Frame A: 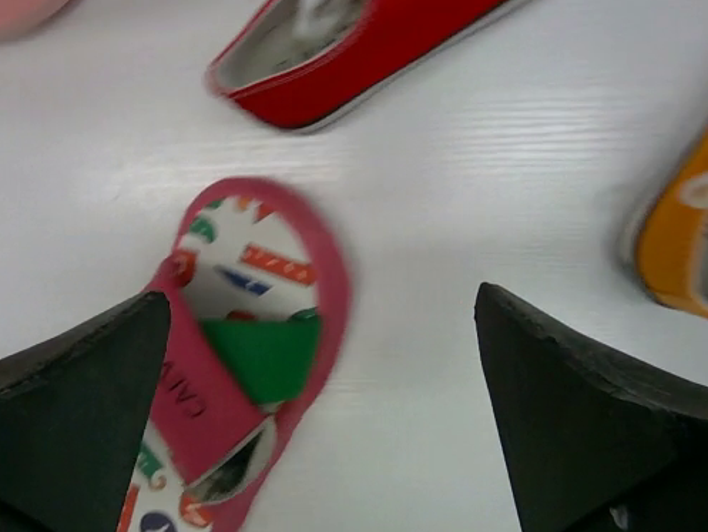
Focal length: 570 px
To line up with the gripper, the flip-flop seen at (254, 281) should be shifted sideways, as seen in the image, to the right.
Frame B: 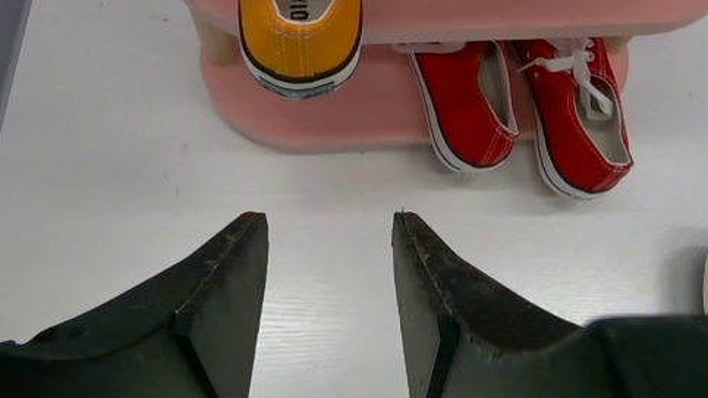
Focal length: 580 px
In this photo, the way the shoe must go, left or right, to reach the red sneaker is left.
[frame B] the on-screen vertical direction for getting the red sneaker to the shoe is down
